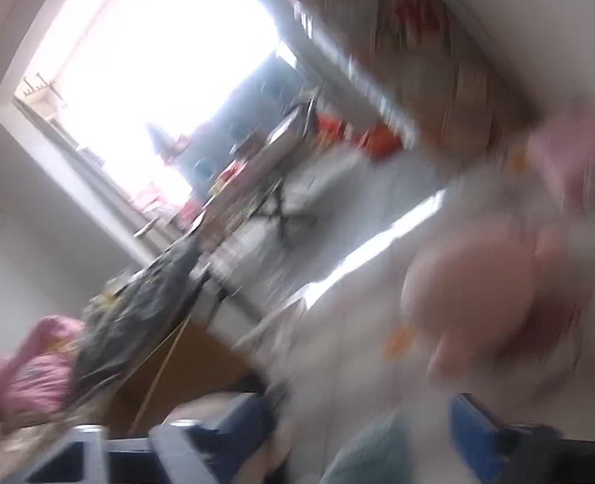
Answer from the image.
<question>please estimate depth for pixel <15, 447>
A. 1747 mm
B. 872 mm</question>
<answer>B.</answer>
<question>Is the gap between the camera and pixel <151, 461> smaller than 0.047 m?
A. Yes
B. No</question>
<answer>B.</answer>
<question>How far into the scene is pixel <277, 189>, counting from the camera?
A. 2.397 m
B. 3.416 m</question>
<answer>A.</answer>
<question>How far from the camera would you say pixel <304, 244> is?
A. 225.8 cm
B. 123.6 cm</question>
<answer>A.</answer>
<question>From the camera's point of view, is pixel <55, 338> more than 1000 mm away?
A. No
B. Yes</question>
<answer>B.</answer>
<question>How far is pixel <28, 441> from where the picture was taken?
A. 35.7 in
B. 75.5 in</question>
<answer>A.</answer>
